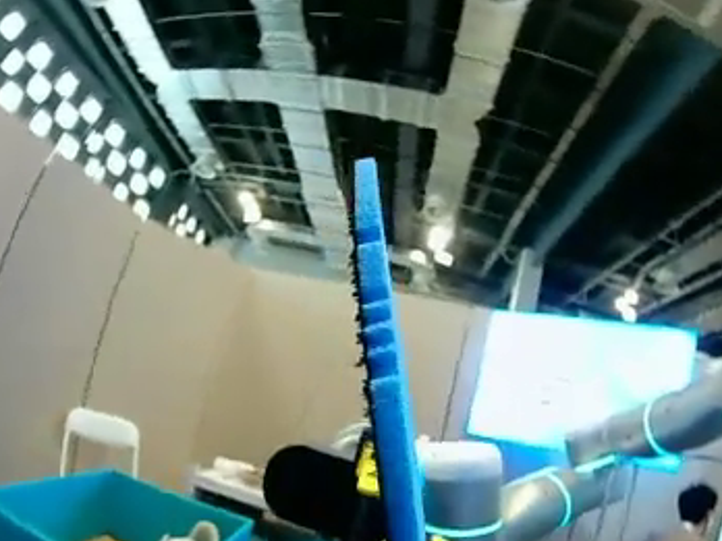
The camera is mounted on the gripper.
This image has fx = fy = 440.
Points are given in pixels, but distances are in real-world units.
The segment joining pixel x=366, y=131 and pixel x=266, y=442 has a length of 4.7 m.
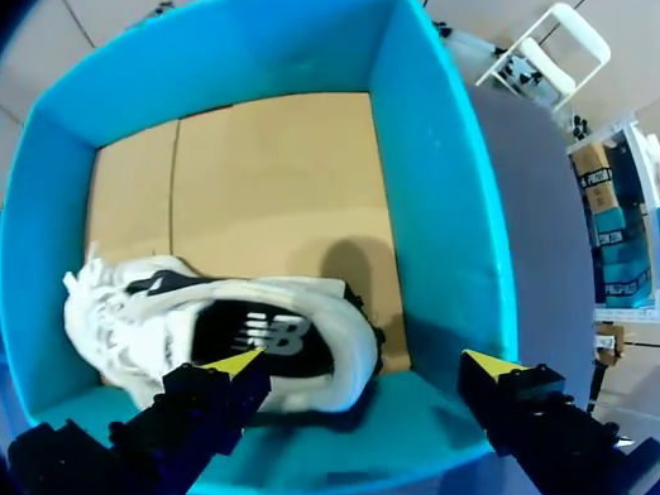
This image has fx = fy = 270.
The segment joining pixel x=419, y=118 and pixel x=584, y=255 has a length of 0.3 m.
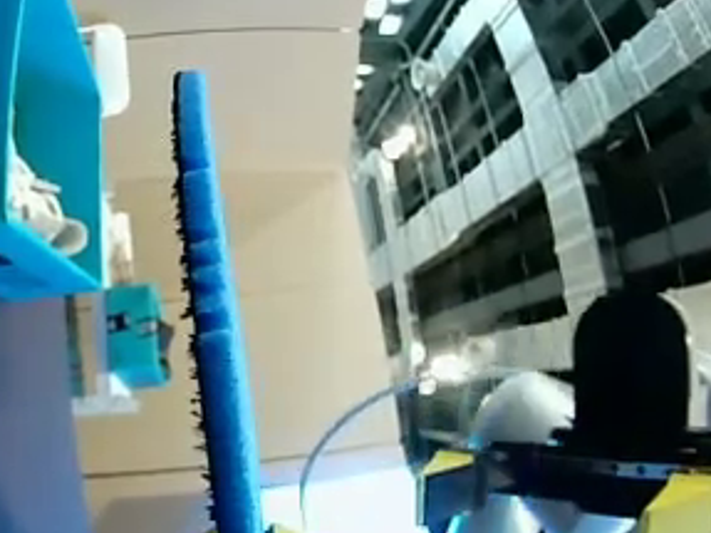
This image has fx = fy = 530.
The segment joining pixel x=38, y=16 and pixel x=328, y=484 has a length of 2.0 m.
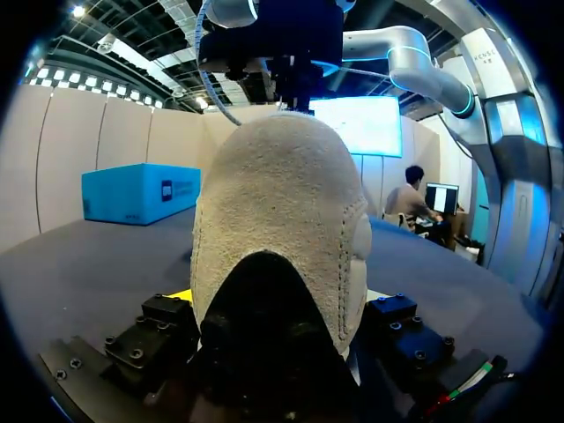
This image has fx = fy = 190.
The segment joining pixel x=159, y=166 and pixel x=174, y=312 has a length of 0.4 m.
